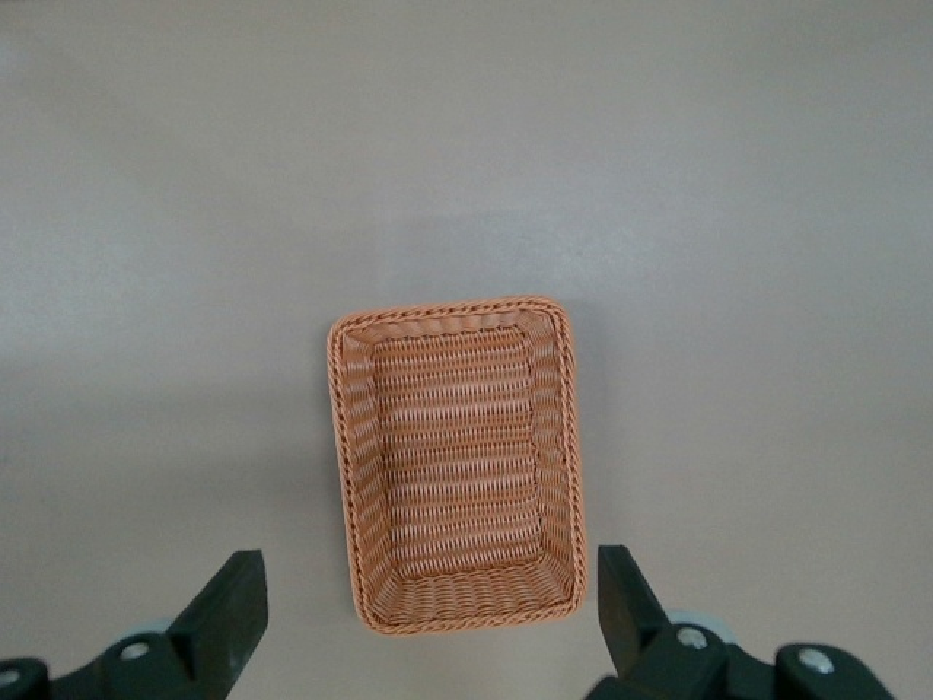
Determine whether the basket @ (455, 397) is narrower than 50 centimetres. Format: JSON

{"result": true}

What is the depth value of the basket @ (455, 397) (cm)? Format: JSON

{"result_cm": 62.4}

